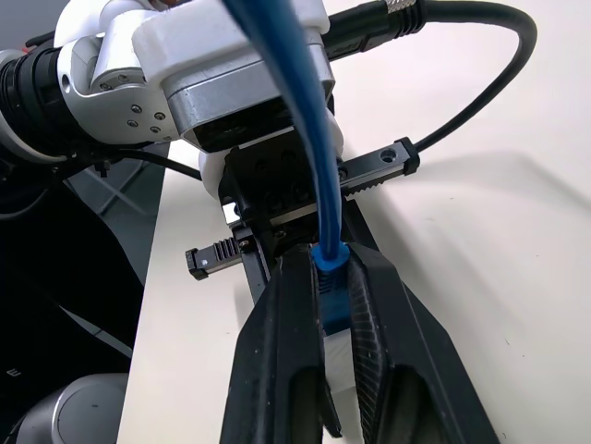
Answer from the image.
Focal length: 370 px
range to the point at (x=440, y=259): 188 mm
nearer item, the point at (x=385, y=163) vs the point at (x=30, y=80): the point at (x=385, y=163)
the point at (x=259, y=277) camera depth: 137 mm
lens-to-point at (x=260, y=270) distance: 137 mm
the point at (x=287, y=241) camera distance: 147 mm
